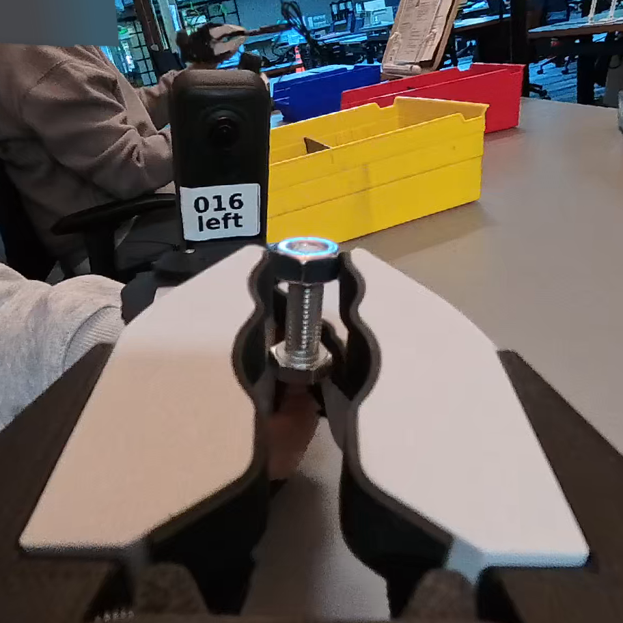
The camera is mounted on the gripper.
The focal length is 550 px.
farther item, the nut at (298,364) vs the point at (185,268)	point at (185,268)
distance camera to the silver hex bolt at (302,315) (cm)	14.4
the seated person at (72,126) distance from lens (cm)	92.5
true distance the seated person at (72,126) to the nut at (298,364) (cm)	93.7
